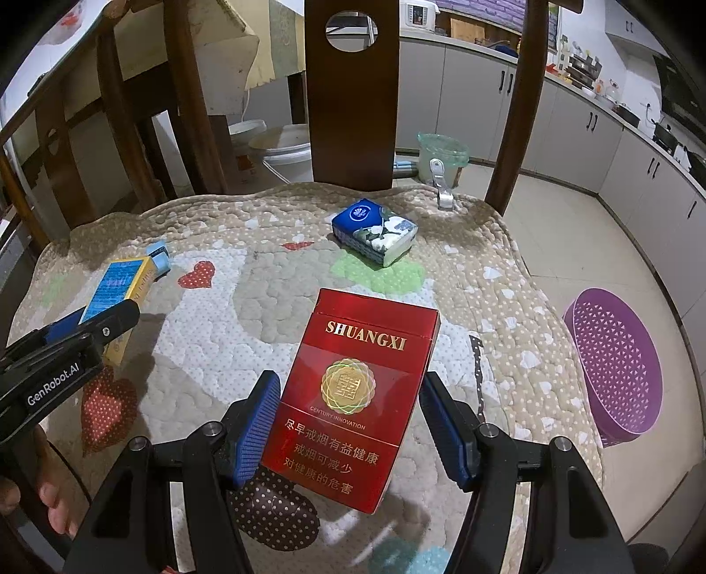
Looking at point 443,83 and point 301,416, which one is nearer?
point 301,416

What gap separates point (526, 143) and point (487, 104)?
4.564ft

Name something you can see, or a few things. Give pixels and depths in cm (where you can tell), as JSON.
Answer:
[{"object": "dark blue tissue pack", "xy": [375, 232], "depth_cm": 25.3}, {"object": "red SHUANGXI cigarette pack", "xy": [353, 398], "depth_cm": 10.2}, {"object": "purple perforated basket", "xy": [618, 367]}, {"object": "lined bin", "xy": [441, 155], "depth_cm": 102.4}]

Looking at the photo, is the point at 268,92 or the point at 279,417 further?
the point at 268,92

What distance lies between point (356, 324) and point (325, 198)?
238 millimetres

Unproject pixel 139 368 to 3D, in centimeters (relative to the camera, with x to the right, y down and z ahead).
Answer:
(-18.5, 5.7, 18.3)

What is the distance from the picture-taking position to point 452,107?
1119mm

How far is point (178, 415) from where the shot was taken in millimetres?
164

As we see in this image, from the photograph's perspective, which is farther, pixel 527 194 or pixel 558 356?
pixel 527 194

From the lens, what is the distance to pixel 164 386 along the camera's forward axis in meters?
0.18

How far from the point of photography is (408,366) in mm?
101

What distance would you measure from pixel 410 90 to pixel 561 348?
57.29 inches

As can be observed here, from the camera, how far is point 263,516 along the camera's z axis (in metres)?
0.12

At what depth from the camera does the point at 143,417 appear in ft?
0.52

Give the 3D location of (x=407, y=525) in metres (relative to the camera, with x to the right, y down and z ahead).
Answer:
(0.036, 0.135, 0.121)

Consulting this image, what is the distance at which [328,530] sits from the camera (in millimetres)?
120

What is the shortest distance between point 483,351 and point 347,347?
13.9cm

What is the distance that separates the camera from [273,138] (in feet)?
2.79
